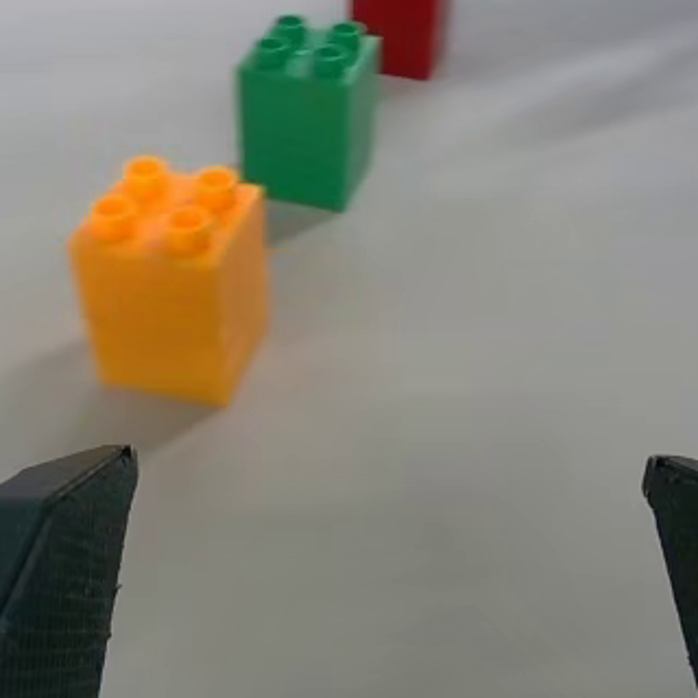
- To grasp the orange-yellow brick at pixel 169,260, what opening width is needed? (Unit: cm) Number only.
= 4.2
- The orange-yellow brick at pixel 169,260 is how far from the camera? (Unit: cm) Number only.
= 16.8
